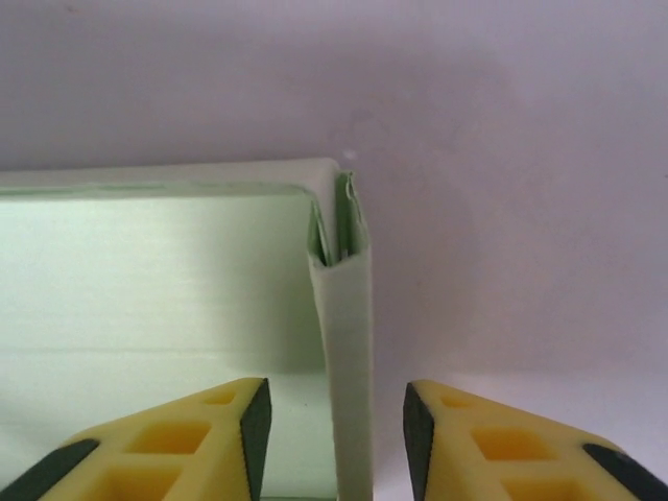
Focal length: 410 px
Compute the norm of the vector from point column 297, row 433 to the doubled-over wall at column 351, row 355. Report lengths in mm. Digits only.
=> 52
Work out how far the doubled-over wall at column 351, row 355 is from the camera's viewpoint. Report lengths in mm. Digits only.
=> 69
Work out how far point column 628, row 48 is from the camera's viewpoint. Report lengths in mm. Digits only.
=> 72
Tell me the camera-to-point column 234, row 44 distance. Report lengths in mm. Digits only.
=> 75
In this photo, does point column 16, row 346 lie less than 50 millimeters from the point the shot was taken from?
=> No.
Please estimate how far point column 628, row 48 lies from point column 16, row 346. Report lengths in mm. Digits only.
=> 147
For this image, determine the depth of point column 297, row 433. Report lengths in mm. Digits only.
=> 109
